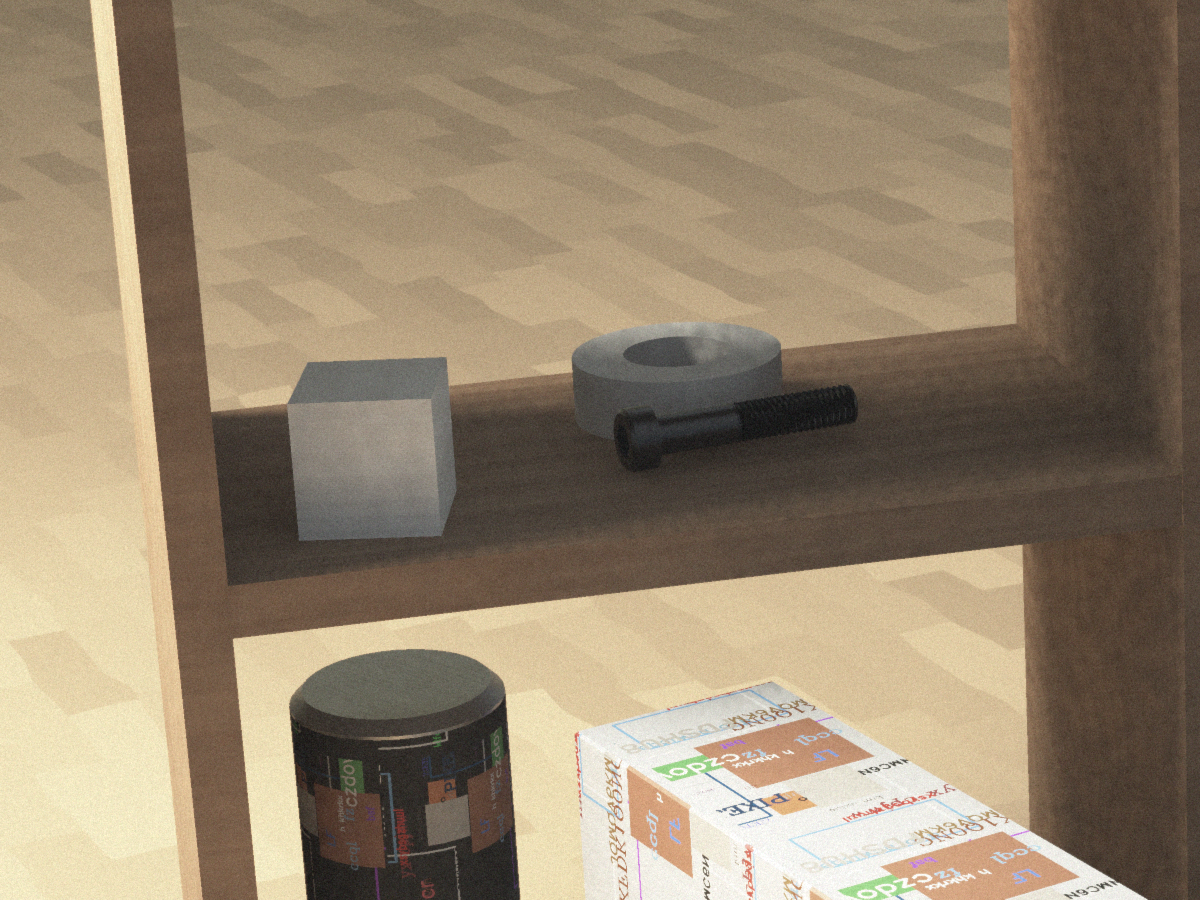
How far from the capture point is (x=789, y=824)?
919 mm

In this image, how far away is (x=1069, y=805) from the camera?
1192mm

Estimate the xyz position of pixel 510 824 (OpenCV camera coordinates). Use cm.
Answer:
(-2.7, 11.5, 114.2)

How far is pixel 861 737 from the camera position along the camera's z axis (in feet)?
3.18

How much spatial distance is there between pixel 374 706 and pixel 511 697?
14.74 inches

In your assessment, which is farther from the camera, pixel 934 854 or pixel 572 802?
pixel 572 802

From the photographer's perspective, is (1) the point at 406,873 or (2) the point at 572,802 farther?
(2) the point at 572,802

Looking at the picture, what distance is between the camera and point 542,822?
1370mm

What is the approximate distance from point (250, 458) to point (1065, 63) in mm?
269

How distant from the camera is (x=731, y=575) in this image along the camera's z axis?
102.3cm

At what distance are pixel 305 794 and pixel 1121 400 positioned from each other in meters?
0.27

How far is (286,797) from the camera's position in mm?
1407

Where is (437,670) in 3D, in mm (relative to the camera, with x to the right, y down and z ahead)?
(-50, 68, 1144)

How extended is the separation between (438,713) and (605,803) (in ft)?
0.47

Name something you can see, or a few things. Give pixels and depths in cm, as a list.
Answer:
- block (372,449): 101.9 cm

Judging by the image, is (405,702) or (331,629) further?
(331,629)

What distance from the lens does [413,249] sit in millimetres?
2173

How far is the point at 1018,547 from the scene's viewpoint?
162.4 centimetres
